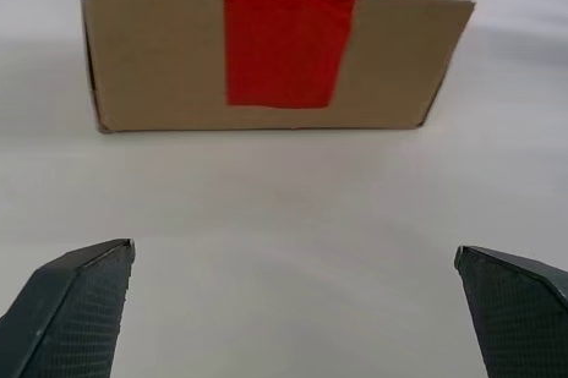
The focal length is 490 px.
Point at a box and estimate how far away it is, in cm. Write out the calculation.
Location: (274, 37)
Opposite edges: (85, 33), (460, 33)
Span in pixels = 460 - 85 = 375 px
Actual span ≈ 15.3 cm
Depth = focal length × actual span / span in pixels = 490 × 15.3 / 375 = 20.0 cm
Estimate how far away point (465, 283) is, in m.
0.100
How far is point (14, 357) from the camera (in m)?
0.058
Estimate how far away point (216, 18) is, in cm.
18.3
